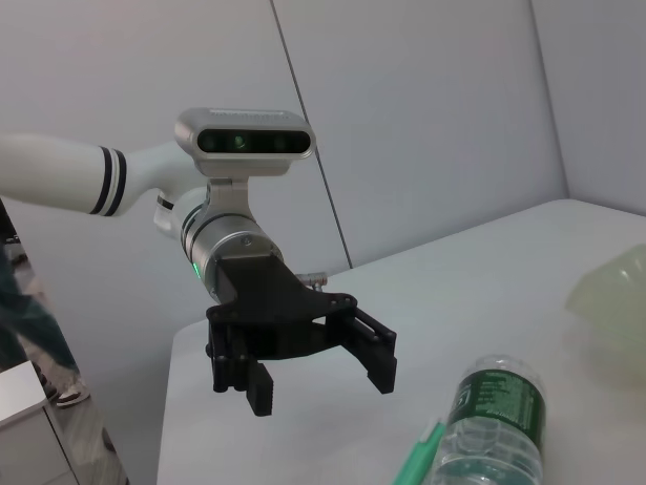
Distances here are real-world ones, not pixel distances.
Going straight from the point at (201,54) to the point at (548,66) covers 48 cm.
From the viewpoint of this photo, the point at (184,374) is 72 cm away.
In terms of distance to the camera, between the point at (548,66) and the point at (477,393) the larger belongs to the point at (548,66).
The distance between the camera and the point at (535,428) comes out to 38 cm.
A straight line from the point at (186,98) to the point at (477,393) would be 58 cm long.
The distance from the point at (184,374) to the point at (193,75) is 38 cm.
